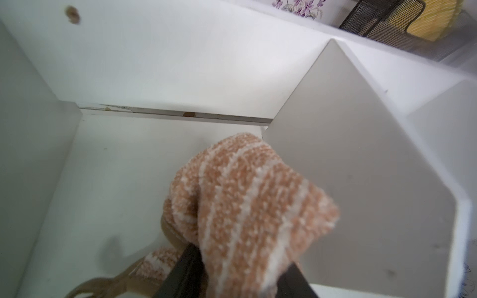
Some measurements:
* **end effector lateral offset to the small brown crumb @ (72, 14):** left: 7.9 centimeters
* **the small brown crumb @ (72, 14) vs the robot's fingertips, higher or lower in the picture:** higher
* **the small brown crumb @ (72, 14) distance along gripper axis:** 3.6 centimeters
